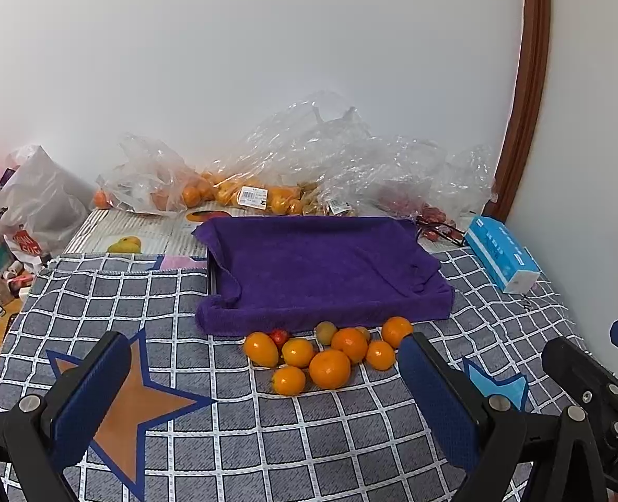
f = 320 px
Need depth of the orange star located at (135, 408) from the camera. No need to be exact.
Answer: 251 mm
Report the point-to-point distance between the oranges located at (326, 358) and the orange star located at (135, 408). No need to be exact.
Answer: 198 mm
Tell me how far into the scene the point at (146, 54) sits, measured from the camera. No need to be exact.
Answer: 473 mm
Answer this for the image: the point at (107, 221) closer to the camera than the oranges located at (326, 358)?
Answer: No
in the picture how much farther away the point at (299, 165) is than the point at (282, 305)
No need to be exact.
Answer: 194 mm
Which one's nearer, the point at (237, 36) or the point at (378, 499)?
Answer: The point at (378, 499)
